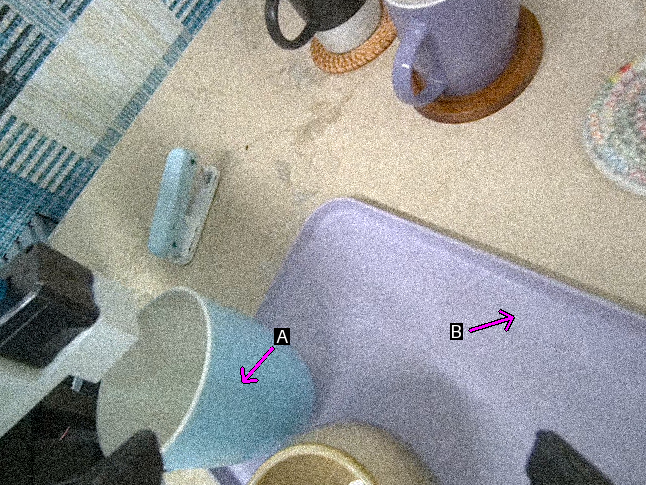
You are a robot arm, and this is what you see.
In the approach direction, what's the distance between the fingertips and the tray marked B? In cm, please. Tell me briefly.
The tray marked B: 13 cm.
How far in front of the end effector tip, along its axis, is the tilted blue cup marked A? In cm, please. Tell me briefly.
Approx. 8 cm.
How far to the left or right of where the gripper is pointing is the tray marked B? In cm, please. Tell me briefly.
Approximately 11 cm to the right.
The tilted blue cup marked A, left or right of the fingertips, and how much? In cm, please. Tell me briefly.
Best guess: 5 cm to the left.
